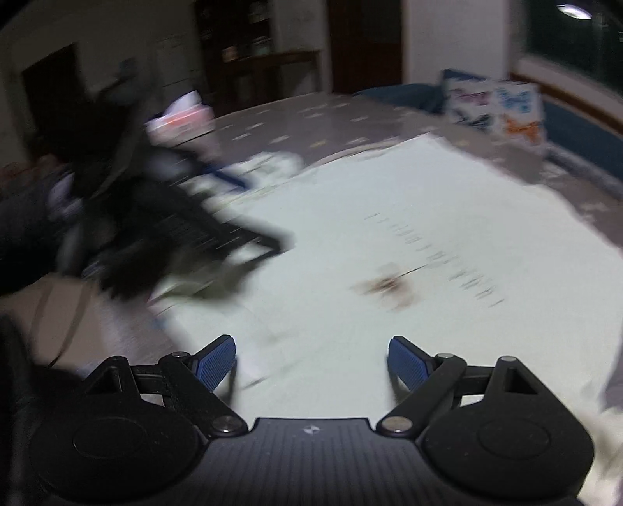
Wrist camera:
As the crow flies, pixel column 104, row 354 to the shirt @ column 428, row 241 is 291 mm.
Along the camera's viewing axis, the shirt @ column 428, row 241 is 240 mm out.
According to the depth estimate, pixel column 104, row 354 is 177 mm from the camera.
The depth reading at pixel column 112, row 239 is 177 mm.
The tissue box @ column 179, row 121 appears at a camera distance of 483 mm.
